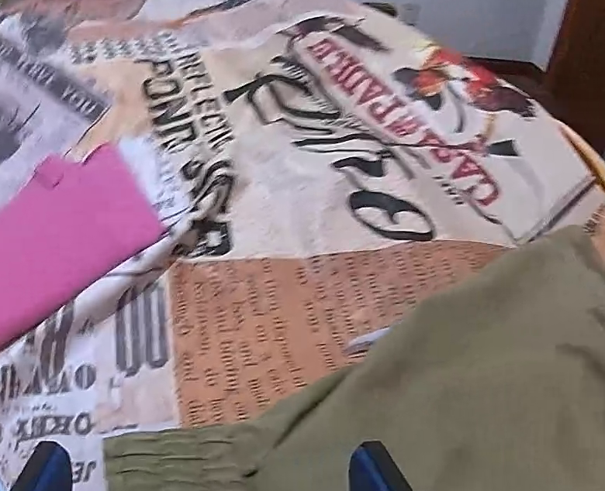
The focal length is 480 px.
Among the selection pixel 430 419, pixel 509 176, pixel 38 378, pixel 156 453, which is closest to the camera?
pixel 156 453

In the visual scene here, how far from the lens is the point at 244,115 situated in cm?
43.2

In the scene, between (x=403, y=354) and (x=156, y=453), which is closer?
(x=156, y=453)

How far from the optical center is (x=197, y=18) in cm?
53.2

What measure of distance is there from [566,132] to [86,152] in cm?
48.6

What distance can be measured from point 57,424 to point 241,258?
14.7 centimetres

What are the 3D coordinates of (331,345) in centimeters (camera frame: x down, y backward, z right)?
(5.6, -26.6, 1.7)

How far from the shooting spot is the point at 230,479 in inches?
6.21

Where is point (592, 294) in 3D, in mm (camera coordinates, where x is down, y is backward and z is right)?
(24, -293, 207)

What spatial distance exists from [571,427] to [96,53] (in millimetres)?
516

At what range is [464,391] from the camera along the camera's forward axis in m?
0.210

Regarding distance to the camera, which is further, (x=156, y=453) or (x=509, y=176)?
(x=509, y=176)

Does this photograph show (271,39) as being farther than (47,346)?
Yes

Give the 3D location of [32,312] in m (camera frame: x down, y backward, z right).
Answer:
(0.033, -0.226, -0.144)

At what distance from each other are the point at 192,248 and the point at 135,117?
211mm

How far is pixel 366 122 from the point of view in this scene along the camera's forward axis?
0.447 meters

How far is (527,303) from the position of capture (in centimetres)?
27.3

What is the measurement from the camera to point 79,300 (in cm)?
22.9

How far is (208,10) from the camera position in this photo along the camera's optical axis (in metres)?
0.545

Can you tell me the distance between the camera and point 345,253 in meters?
0.309

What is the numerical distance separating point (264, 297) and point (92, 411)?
0.391 feet

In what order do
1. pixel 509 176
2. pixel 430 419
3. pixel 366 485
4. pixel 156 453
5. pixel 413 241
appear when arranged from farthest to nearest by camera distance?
pixel 509 176 > pixel 413 241 > pixel 430 419 > pixel 156 453 > pixel 366 485

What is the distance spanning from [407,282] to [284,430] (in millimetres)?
148
